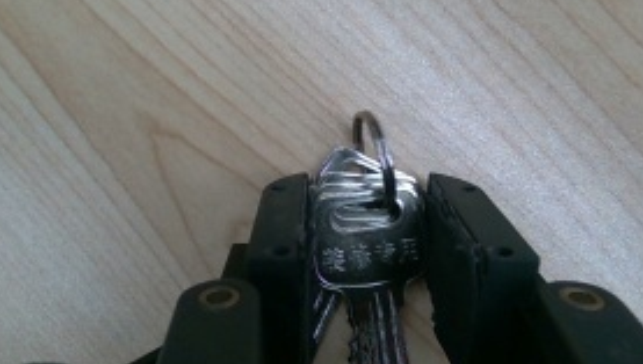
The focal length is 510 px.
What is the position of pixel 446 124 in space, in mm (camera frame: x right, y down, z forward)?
(28, -13, 112)

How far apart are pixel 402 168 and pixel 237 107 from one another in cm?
3.9

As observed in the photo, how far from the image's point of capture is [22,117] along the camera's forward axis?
0.115 m

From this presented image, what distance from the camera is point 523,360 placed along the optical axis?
0.072 meters

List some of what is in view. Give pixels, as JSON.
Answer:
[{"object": "split ring", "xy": [374, 147]}]

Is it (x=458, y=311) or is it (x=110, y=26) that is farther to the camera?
(x=110, y=26)

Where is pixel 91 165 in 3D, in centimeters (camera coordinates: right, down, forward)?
(-5.2, -0.4, 11.4)

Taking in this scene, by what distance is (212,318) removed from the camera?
0.064 m

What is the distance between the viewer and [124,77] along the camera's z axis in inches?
4.50

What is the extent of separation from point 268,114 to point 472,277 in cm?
6.1

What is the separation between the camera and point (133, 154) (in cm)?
11.4

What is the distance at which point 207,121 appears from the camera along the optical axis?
113 millimetres

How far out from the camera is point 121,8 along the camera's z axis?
0.115m

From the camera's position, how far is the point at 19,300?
11.4 cm

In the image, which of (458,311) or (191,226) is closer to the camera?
(458,311)

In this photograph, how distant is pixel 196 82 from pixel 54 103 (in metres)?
0.033

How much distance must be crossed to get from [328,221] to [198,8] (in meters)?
0.061
